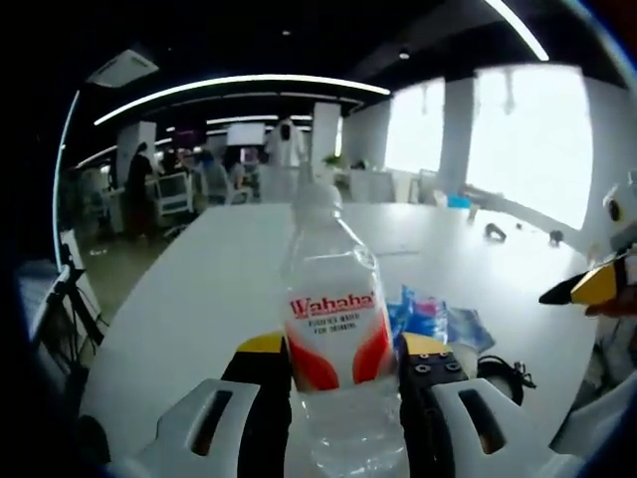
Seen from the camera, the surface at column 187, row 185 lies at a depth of 2.00 meters.
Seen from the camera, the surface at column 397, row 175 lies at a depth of 3.94 meters.
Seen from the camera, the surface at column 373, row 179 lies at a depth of 1.69 meters.
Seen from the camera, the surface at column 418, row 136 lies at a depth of 3.29 meters.
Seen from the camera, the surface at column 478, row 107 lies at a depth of 1.95 meters.
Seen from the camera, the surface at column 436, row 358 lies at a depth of 0.08 meters.
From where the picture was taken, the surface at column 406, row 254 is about 0.57 meters away.
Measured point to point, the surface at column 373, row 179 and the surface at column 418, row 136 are 2.43 meters apart.
